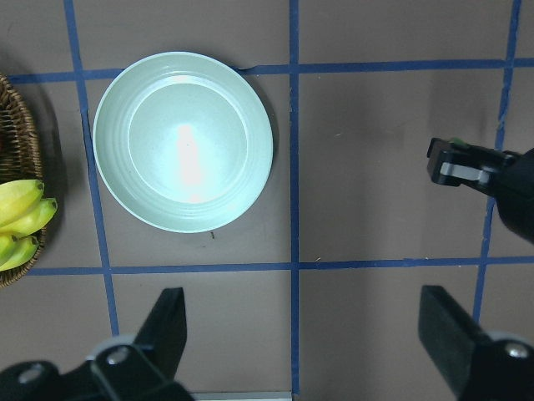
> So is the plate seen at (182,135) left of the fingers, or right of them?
left
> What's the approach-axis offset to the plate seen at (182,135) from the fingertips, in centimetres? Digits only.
29.7
